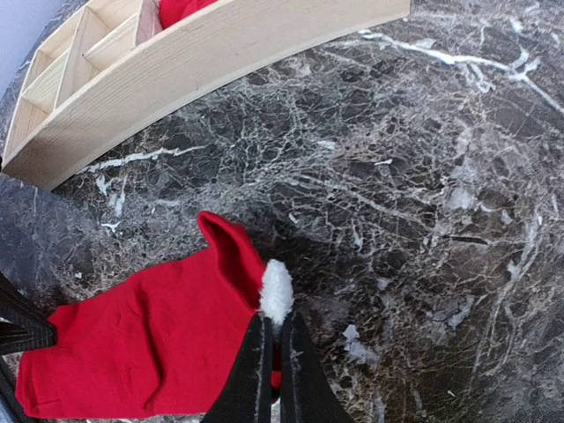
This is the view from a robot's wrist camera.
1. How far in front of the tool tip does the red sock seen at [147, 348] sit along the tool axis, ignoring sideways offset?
Approx. 2.1 centimeters.
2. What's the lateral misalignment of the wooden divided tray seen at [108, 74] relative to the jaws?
9.4 centimeters left.
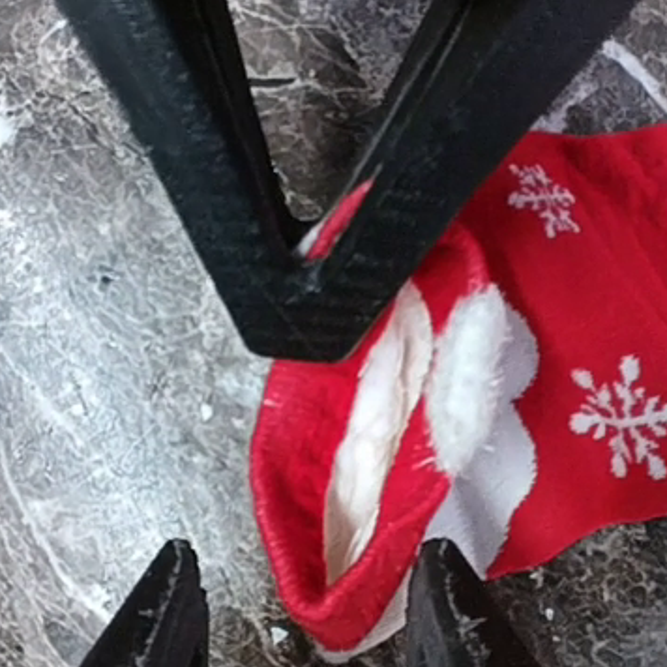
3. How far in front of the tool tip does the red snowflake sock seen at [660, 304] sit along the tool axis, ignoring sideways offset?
Approx. 4.6 centimeters.
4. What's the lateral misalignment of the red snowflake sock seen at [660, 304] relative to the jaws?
6.8 centimeters right.
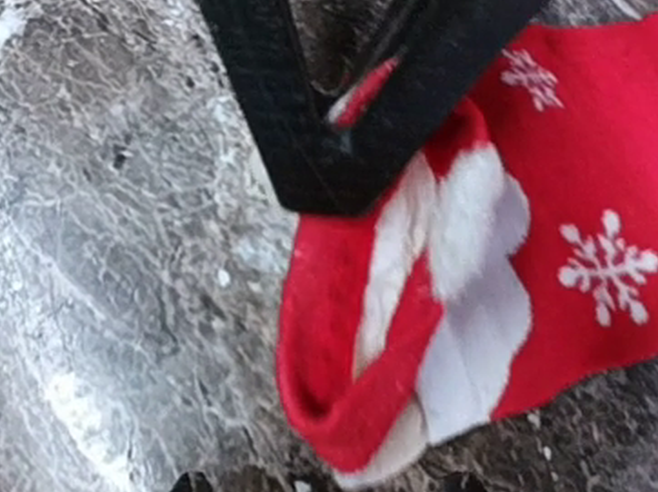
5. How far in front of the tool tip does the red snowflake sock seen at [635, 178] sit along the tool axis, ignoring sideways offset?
Approx. 6.9 centimeters.
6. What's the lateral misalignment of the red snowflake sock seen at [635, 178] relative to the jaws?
7.0 centimeters right.
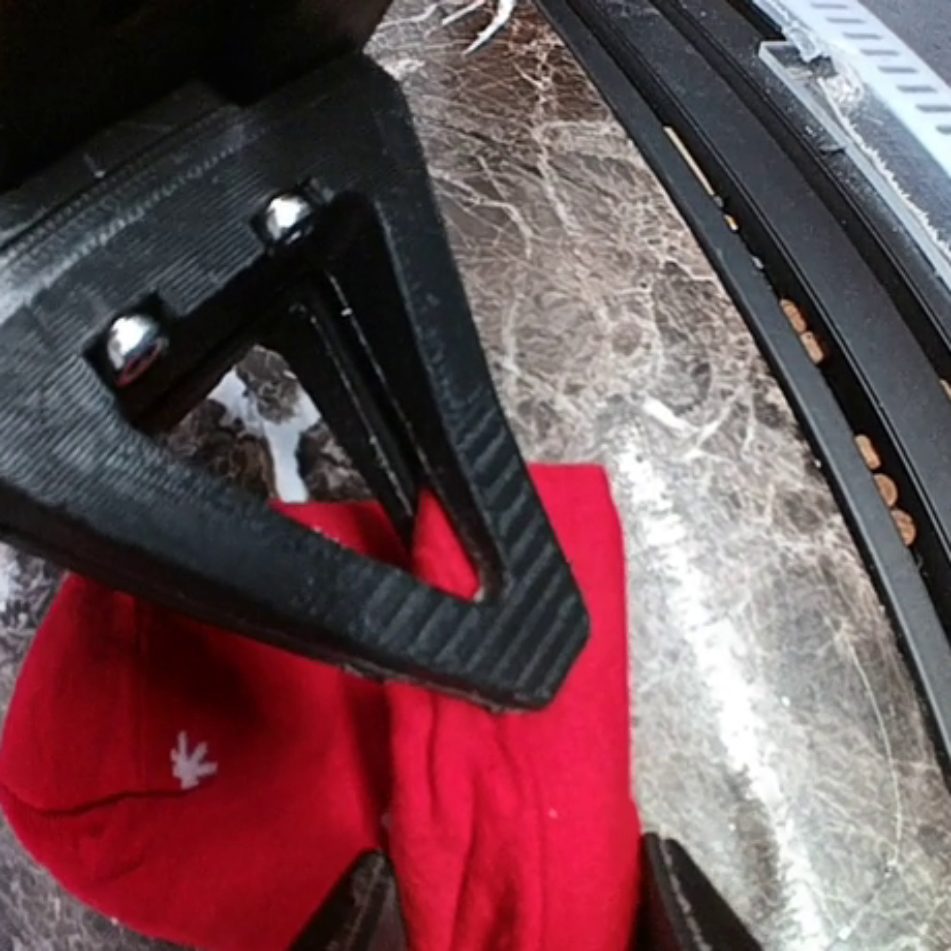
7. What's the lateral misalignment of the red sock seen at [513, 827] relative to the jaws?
0.1 centimeters left.
